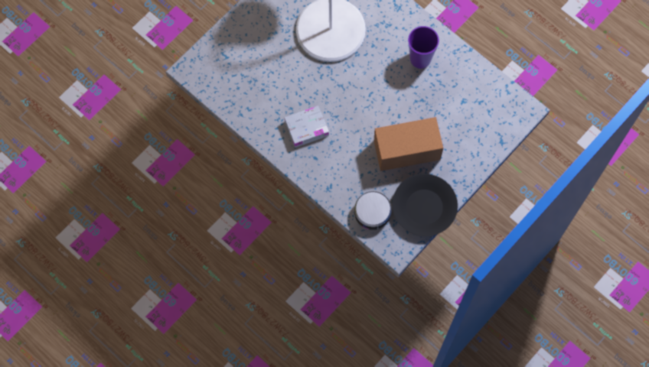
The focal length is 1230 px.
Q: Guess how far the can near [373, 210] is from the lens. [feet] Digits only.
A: 9.2
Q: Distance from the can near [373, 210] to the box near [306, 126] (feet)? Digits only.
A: 0.9
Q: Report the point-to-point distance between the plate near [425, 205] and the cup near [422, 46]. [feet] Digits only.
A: 1.3
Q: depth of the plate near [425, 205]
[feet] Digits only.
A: 9.3
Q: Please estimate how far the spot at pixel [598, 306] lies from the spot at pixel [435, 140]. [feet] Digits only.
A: 3.2
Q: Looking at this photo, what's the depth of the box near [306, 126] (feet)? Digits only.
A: 9.5
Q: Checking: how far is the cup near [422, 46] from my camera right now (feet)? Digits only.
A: 9.7
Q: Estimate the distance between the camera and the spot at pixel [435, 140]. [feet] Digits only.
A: 9.2
